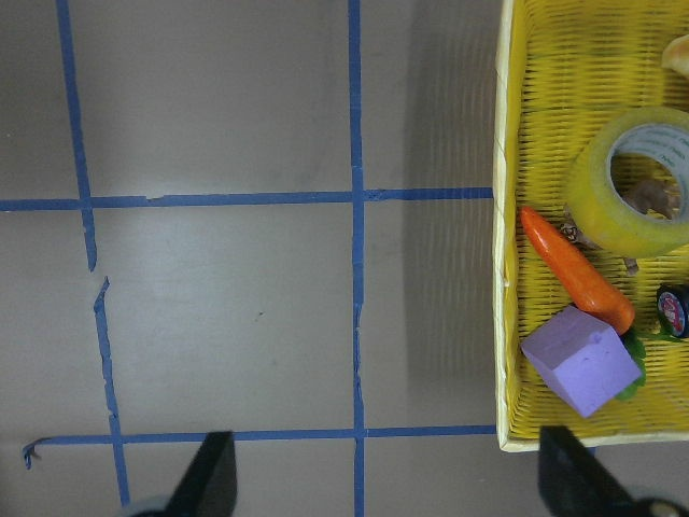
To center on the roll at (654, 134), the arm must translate right.
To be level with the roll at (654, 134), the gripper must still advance 10in.
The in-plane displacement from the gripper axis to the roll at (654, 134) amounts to 9in right and 5in up.
